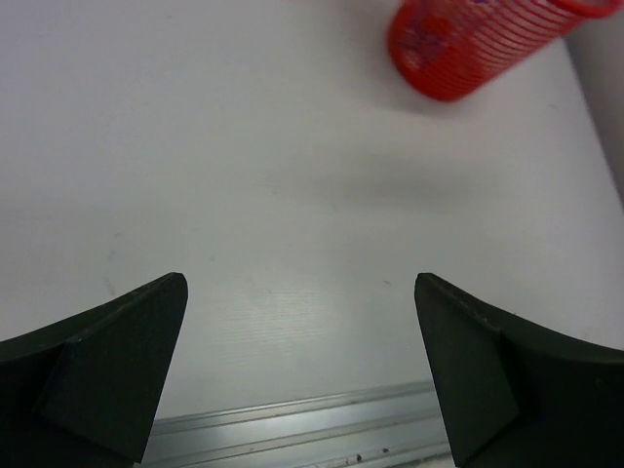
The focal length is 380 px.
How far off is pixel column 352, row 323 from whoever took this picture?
About 16.6 inches from the camera.
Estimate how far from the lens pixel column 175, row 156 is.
I'd estimate 15.8 inches.
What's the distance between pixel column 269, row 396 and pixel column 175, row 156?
They're about 10.3 inches apart.
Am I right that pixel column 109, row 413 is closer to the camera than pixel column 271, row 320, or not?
Yes.
